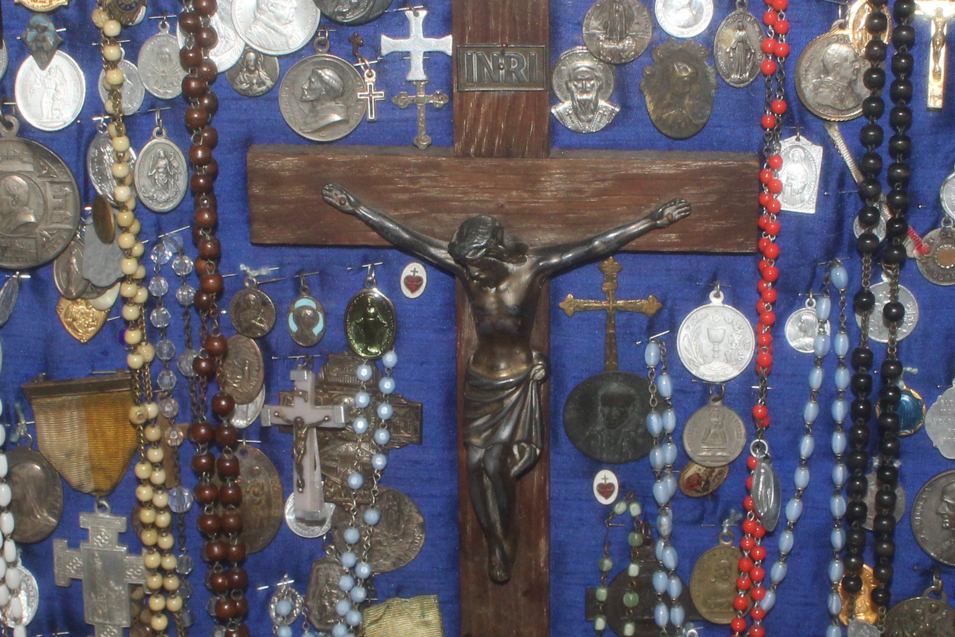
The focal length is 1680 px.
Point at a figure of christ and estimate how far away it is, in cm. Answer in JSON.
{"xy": [502, 341], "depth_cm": 56.4}
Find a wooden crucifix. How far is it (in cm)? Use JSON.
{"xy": [536, 216], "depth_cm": 56.2}
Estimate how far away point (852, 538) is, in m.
0.57
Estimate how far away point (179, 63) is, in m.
0.56
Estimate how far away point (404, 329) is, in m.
0.58
